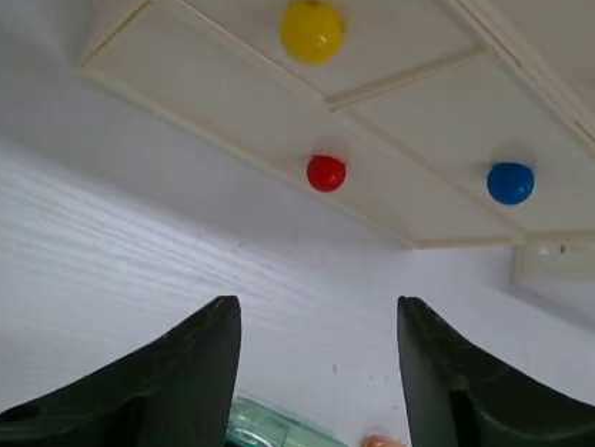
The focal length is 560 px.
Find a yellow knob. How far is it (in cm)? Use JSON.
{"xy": [311, 32], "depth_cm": 16.2}
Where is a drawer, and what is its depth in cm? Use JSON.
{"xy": [163, 63], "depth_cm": 21.2}
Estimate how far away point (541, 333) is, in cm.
47.2
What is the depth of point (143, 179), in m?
0.252
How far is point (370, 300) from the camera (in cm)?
34.2
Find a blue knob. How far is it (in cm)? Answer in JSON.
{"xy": [511, 180], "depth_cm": 22.8}
